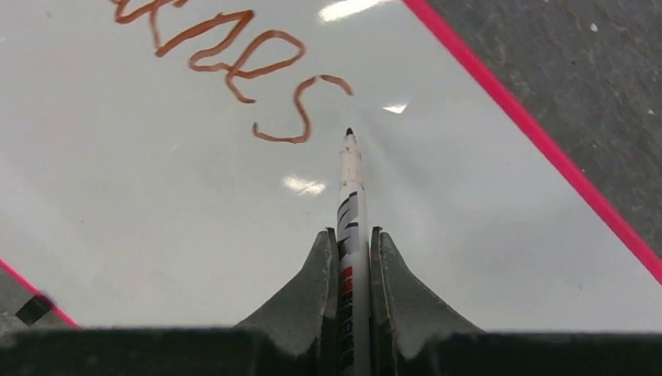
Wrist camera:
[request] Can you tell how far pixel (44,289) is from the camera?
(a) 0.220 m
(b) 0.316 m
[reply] (b)
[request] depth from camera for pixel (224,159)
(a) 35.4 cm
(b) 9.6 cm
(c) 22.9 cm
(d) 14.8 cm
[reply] (c)
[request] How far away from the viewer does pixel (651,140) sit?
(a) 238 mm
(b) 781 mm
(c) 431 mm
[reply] (c)
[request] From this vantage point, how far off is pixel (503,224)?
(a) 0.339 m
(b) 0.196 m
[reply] (b)
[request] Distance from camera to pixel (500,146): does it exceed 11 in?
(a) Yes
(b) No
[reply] (b)
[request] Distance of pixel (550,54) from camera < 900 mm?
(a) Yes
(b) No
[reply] (a)
